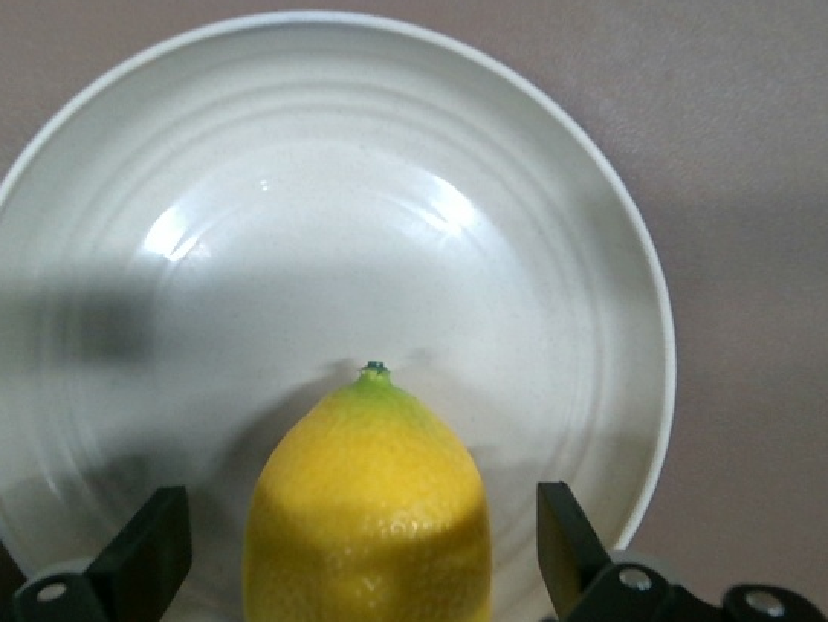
[request] Is the fingertip distance to the lemon at 368,512 shorter than 2cm?
[reply] Nope.
